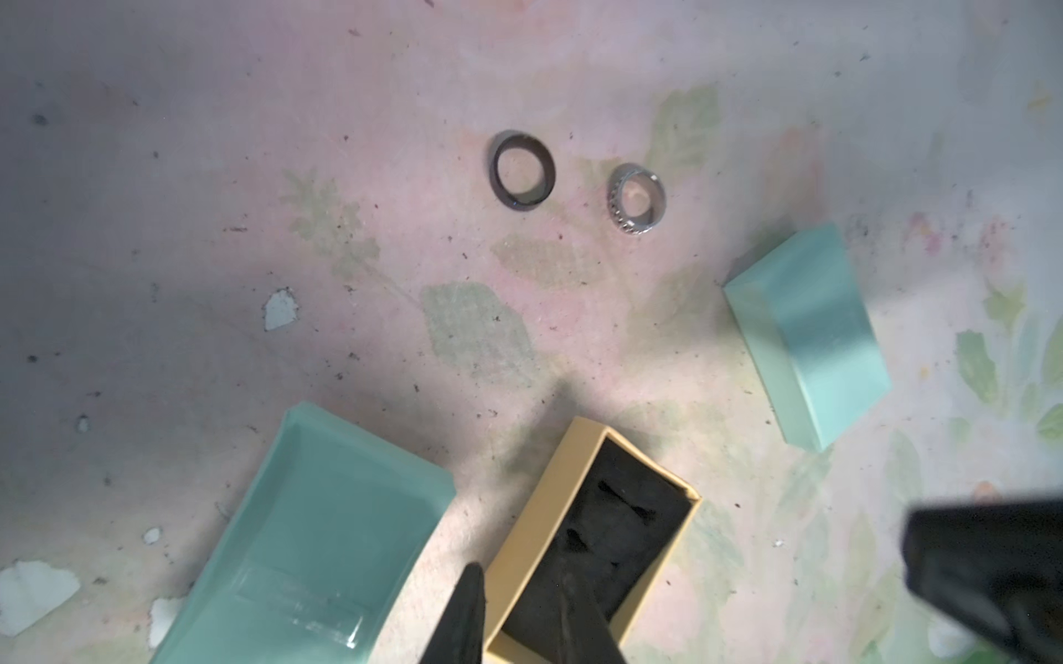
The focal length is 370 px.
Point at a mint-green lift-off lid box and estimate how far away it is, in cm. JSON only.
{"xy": [795, 300], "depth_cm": 15.1}
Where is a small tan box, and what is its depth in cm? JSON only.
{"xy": [507, 575], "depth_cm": 12.6}
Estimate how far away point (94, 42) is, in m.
0.101
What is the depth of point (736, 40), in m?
0.157
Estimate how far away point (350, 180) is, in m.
0.119
